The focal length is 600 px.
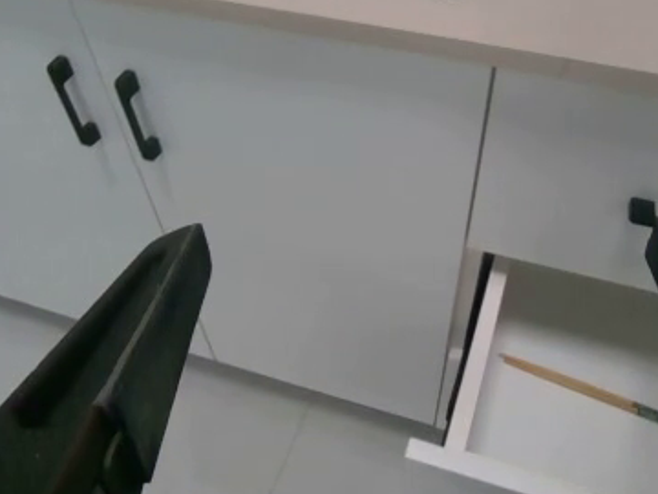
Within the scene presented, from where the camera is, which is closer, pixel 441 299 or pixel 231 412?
pixel 441 299

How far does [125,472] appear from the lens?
0.088 m

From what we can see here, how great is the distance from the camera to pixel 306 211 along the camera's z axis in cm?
65.7

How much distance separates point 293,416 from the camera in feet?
3.460

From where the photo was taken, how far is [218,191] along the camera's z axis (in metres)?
0.681

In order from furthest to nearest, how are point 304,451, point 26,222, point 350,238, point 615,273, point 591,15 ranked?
point 304,451 → point 26,222 → point 350,238 → point 615,273 → point 591,15

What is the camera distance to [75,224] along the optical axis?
0.840 m

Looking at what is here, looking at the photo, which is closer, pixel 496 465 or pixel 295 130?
pixel 496 465

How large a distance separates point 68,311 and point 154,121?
55.2cm

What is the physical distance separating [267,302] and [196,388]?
365 millimetres

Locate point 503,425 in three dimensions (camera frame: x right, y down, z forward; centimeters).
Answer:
(19.6, 20.2, 65.8)

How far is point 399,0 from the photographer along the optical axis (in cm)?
47.4

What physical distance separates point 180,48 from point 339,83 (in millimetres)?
150

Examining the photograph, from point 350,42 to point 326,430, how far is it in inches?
28.82

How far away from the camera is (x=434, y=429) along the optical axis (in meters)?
1.016

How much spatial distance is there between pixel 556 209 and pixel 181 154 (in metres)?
0.390

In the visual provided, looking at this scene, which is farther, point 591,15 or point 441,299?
point 441,299

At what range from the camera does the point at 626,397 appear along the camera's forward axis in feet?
2.190

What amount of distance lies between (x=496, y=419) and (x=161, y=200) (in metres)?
0.467

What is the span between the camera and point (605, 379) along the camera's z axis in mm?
686

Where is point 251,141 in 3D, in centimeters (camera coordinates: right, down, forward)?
(-7.8, -10.4, 60.7)

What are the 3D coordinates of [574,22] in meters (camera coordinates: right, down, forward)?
(0.188, -0.173, 0.450)

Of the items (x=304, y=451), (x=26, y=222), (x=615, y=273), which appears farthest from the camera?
(x=304, y=451)
